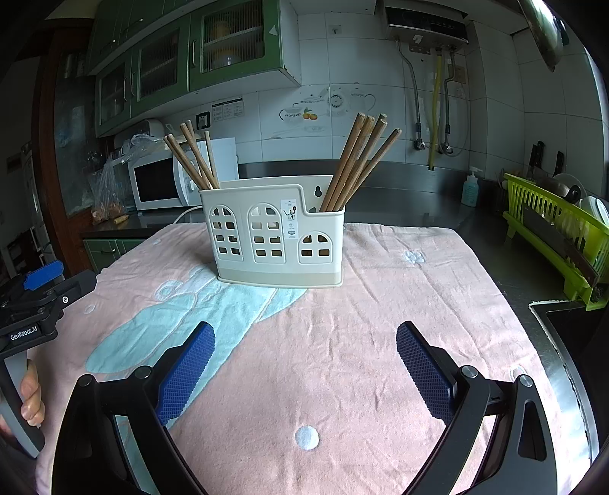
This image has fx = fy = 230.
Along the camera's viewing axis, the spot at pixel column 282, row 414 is 16.7 cm out.
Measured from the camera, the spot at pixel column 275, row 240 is 30.1 cm away.
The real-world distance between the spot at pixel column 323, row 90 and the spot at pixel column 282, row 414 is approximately 110.0 cm.
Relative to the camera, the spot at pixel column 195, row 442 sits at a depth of 13.6 cm.
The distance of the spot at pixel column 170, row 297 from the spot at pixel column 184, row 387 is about 29.5 cm.
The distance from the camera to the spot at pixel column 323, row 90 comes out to 83.3 cm.
